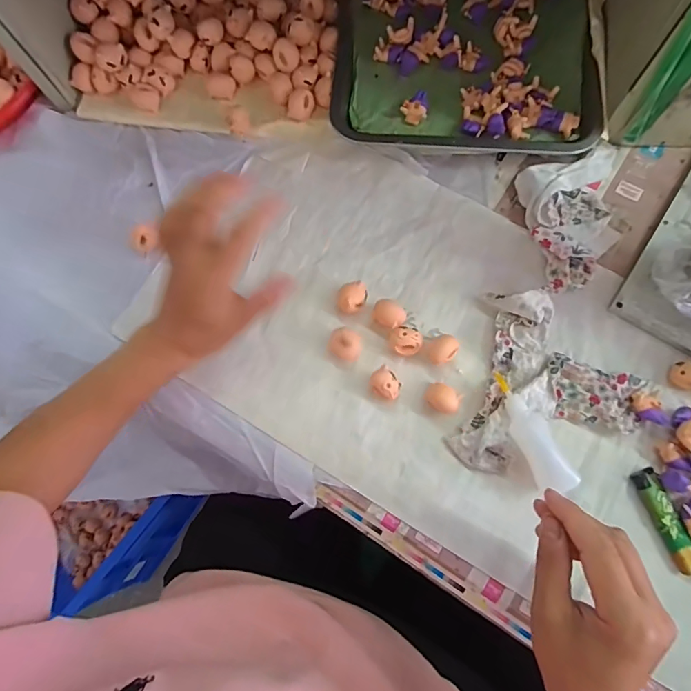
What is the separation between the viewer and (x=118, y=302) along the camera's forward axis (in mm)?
437

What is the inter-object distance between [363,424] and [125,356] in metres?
0.207

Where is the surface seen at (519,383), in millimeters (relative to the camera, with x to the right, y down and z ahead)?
(152, 33, 396)

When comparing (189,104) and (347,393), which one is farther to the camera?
(189,104)

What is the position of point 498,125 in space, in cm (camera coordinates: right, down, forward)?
(14.5, -20.9, 43.0)

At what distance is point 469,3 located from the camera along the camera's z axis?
480 millimetres

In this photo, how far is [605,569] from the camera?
0.259 meters

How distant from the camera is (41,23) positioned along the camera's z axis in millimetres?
437

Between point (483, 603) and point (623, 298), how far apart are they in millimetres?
292

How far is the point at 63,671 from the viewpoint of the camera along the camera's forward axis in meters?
0.241

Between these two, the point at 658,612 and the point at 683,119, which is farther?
the point at 683,119

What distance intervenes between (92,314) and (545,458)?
423 mm

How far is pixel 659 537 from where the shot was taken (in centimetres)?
36.2

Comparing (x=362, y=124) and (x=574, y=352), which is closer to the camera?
(x=574, y=352)

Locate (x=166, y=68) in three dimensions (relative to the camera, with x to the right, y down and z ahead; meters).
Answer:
(-0.188, -0.291, 0.475)

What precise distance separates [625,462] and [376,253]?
0.937ft

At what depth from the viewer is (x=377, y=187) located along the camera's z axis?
0.458 m

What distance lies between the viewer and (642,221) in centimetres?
43.3

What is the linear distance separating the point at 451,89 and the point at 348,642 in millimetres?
535

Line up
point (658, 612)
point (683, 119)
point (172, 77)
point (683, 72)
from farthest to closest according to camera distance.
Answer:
point (172, 77), point (683, 119), point (683, 72), point (658, 612)

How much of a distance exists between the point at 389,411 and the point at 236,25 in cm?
41.9

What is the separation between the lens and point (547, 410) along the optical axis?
39.0cm

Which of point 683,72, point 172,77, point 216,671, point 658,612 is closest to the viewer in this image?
point 658,612
